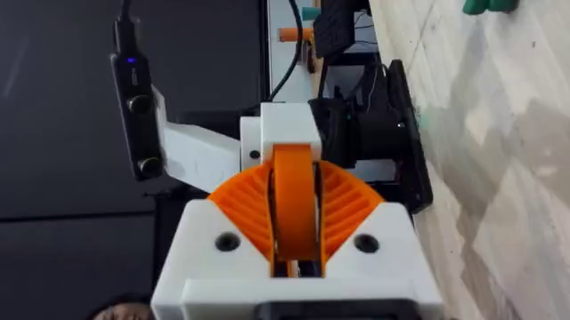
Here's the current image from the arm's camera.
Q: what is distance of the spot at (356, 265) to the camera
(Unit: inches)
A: 4
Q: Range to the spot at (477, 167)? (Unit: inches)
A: 11
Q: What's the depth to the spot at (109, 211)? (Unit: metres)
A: 2.28
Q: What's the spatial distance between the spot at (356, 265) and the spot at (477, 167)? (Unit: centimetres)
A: 23
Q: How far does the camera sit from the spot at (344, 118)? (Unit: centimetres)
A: 39
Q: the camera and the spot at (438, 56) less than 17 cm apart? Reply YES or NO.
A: NO
